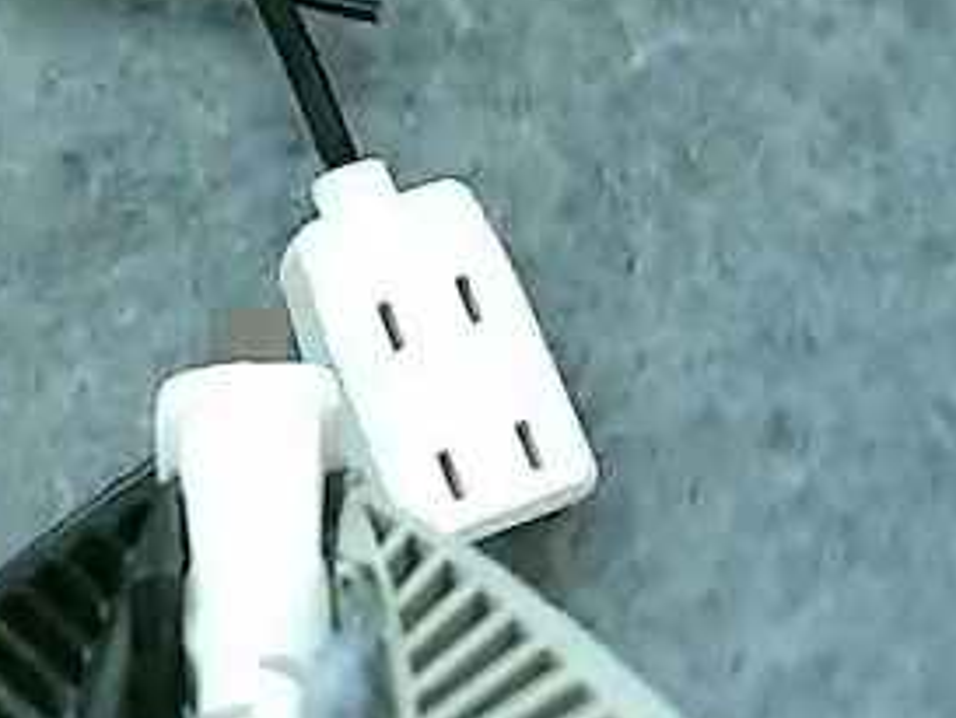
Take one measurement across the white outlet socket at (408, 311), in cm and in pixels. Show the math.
Actual span ≈ 5.9 cm
Endpoints: (345, 169), (506, 530)
Span in pixels = √((506 − 345)² + (530 − 169)²) = 395 px
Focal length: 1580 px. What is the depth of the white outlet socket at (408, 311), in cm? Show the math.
Depth = focal length × actual span / span in pixels = 1580 × 5.9 / 395 = 23.6 cm
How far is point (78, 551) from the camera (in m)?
0.125
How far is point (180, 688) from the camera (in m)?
0.127
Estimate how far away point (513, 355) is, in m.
0.232
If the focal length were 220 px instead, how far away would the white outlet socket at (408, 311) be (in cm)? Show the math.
Depth = focal length × actual span / span in pixels = 220 × 5.9 / 395 = 3.3 cm
